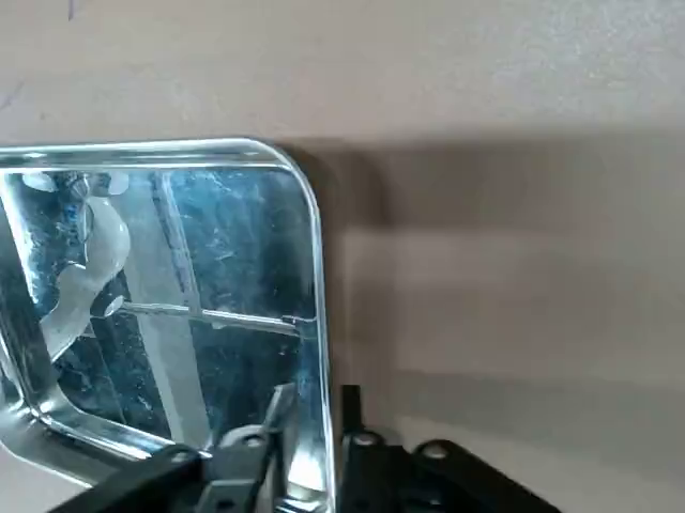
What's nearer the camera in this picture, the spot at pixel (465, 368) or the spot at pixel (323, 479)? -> the spot at pixel (465, 368)
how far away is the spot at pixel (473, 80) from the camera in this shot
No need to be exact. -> about 122 mm
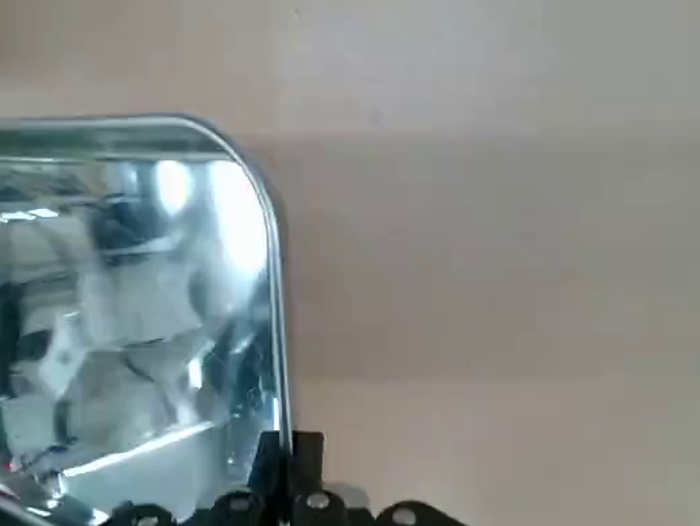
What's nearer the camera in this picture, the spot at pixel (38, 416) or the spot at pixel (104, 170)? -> the spot at pixel (104, 170)
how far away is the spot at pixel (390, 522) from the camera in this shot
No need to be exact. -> about 101 mm
